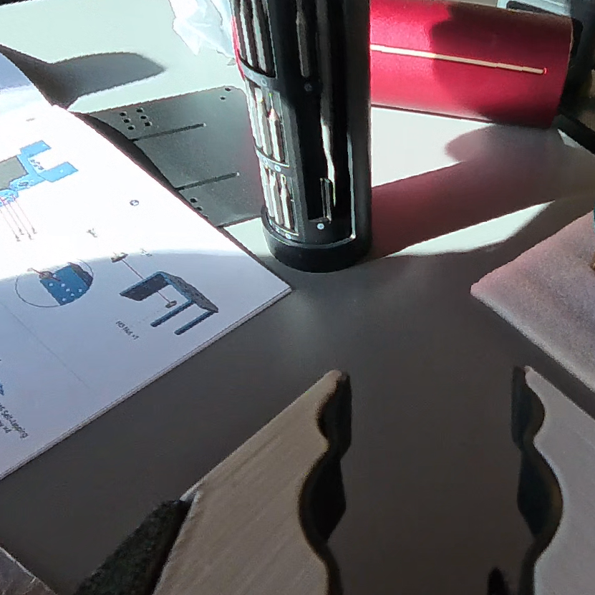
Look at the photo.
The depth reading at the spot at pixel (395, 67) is 38.7 centimeters.
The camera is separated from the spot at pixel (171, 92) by 44.1 centimeters.
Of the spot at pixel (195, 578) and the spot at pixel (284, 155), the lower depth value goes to the spot at pixel (195, 578).
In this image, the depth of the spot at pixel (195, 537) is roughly 8.5 centimeters.
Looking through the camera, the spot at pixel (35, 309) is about 30.7 centimeters away.
